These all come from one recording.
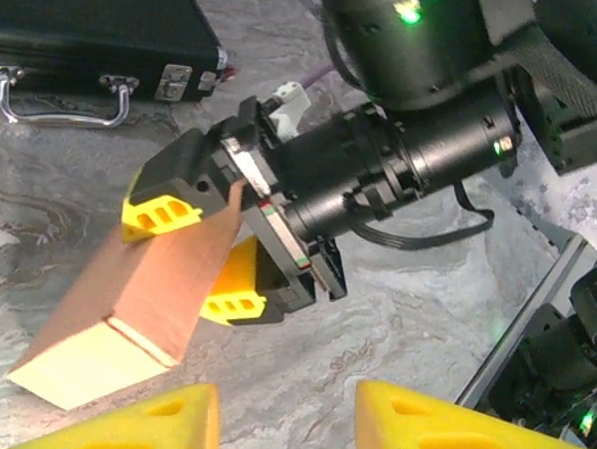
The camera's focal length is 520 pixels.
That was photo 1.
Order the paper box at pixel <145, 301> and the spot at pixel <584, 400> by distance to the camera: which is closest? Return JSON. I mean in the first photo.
{"answer": "paper box at pixel <145, 301>"}

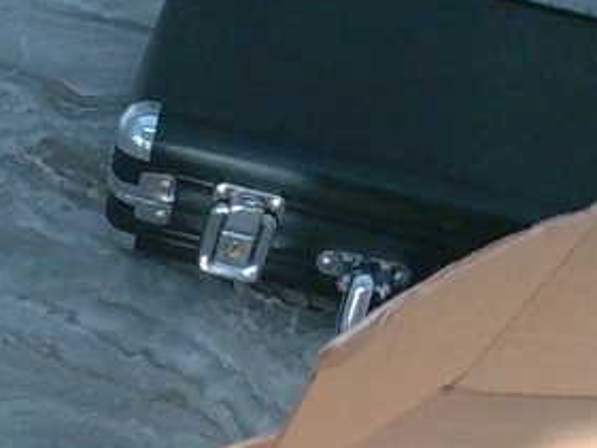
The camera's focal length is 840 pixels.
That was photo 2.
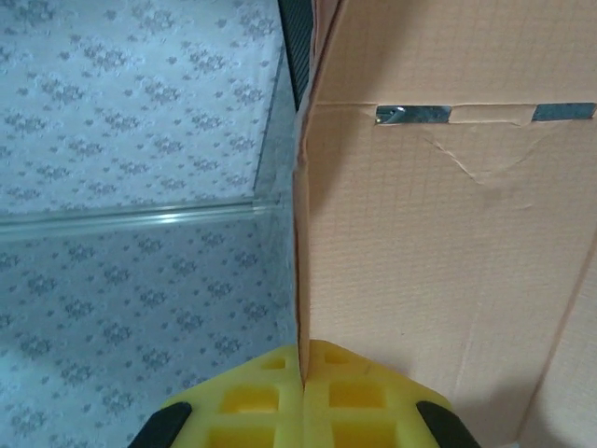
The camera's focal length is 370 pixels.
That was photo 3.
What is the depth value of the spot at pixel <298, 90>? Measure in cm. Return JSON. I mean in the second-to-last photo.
{"answer_cm": 34}

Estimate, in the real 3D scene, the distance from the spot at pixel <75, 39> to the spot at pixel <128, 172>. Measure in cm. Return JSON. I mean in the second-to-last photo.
{"answer_cm": 18}

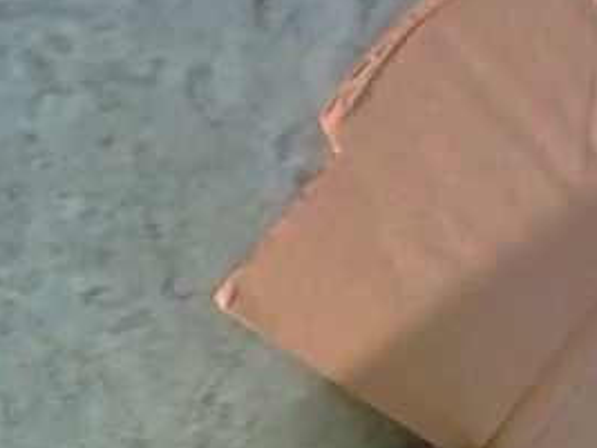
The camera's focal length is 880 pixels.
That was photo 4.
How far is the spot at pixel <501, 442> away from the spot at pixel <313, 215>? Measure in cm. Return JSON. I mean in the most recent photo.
{"answer_cm": 4}

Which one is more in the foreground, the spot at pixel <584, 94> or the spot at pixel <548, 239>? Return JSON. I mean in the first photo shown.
{"answer": "spot at pixel <584, 94>"}

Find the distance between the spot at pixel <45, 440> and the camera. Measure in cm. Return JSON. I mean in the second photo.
{"answer_cm": 26}

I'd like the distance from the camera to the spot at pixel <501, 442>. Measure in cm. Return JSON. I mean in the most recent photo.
{"answer_cm": 10}

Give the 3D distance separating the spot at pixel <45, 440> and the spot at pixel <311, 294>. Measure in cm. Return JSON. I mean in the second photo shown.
{"answer_cm": 13}

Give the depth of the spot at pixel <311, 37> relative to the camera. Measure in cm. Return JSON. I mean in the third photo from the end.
{"answer_cm": 38}

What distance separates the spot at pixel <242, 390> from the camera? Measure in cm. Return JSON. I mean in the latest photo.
{"answer_cm": 8}

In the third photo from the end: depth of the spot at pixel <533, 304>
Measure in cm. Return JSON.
{"answer_cm": 12}

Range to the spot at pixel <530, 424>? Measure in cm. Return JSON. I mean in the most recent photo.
{"answer_cm": 10}

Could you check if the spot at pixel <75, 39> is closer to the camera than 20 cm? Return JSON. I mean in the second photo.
{"answer": false}

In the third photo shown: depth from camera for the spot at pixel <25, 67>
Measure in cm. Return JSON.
{"answer_cm": 46}

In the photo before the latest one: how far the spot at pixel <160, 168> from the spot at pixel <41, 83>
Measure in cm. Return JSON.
{"answer_cm": 24}

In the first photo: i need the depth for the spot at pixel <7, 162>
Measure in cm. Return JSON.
{"answer_cm": 38}

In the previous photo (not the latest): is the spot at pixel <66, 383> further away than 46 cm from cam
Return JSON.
{"answer": true}

